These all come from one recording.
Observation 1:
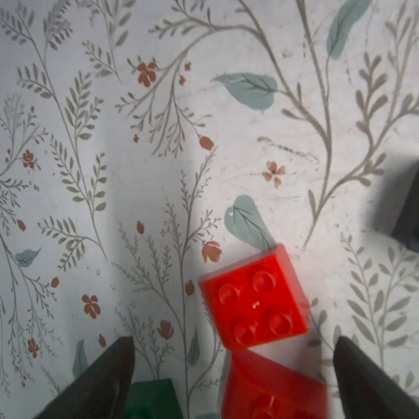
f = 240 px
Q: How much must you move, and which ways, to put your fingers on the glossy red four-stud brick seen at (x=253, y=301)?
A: 9 mm right, 12 mm up, 11 mm forward
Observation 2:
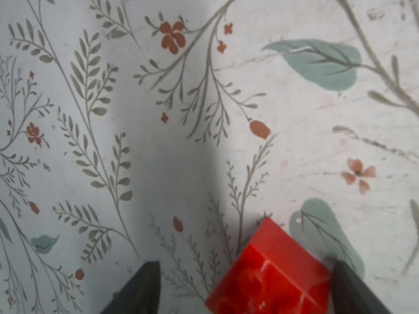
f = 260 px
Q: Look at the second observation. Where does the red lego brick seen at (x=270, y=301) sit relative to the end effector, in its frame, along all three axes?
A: 9 mm right, 1 mm down, 9 mm back
